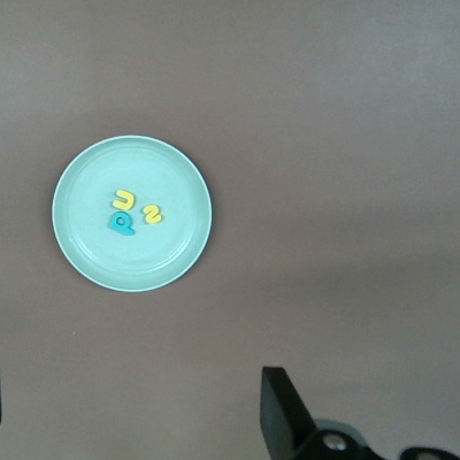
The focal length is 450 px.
[request] Does the ray from the fingers go within 0.02 m of the blue plate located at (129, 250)? Write 1 for yes and 0 for no.
[reply] 0
[request] Robot, how far forward along the approach axis is the blue plate from your fingertips, in m? No need to be exact.
[reply] around 0.42 m
